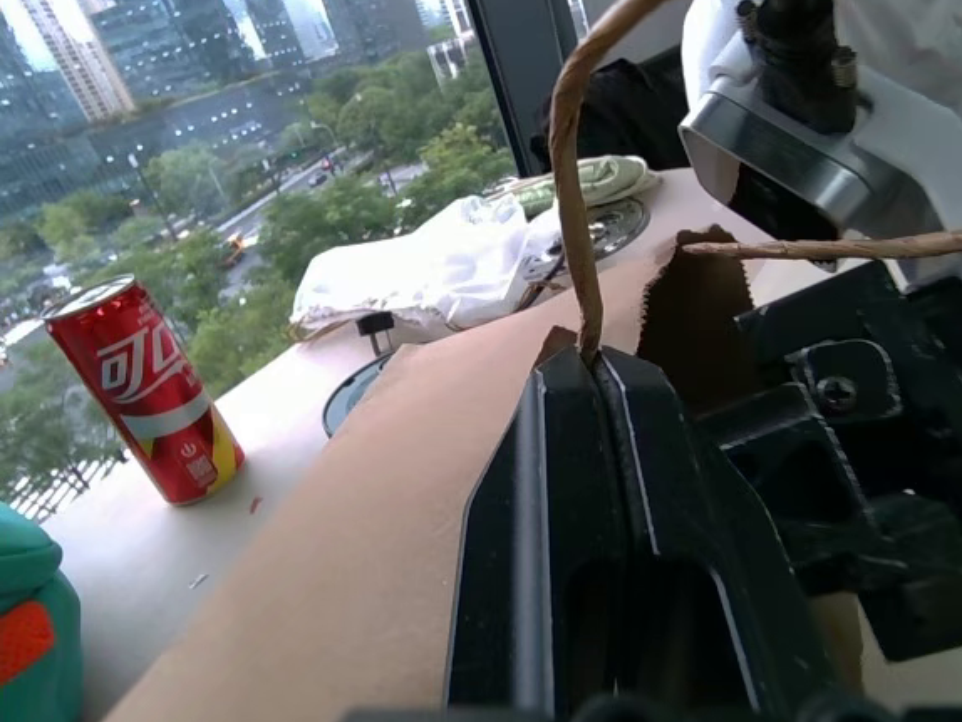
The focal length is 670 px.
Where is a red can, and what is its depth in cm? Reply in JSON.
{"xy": [144, 389], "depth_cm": 41.4}
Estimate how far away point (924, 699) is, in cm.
19.9
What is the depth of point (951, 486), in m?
0.10
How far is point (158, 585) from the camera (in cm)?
38.1
